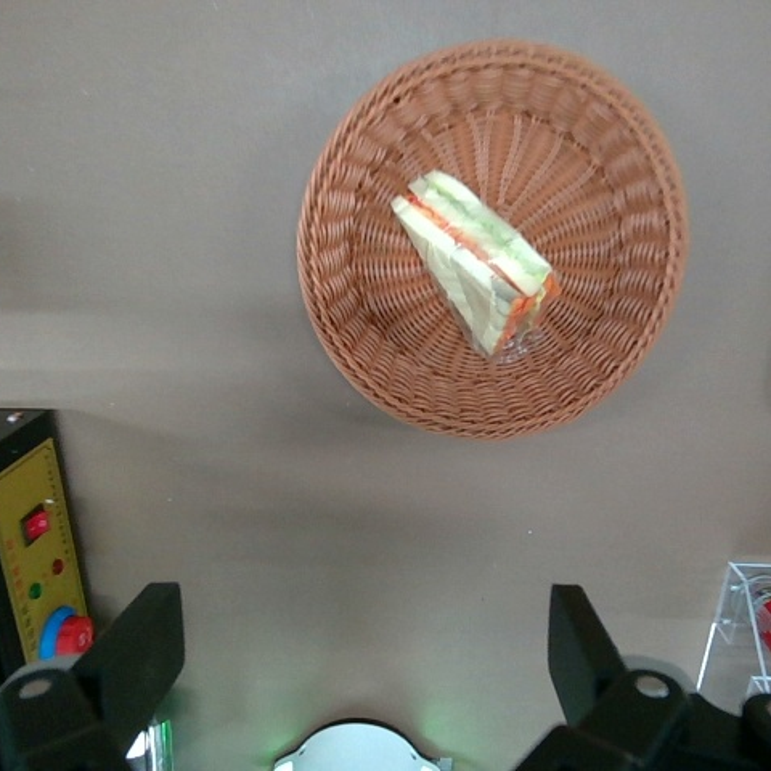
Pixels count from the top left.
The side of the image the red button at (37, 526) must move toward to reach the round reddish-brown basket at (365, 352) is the right.
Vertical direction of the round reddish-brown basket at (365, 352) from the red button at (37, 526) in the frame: up
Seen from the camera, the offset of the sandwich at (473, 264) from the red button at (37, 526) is 14.4 in to the right, 7.9 in up and 4.8 in back.
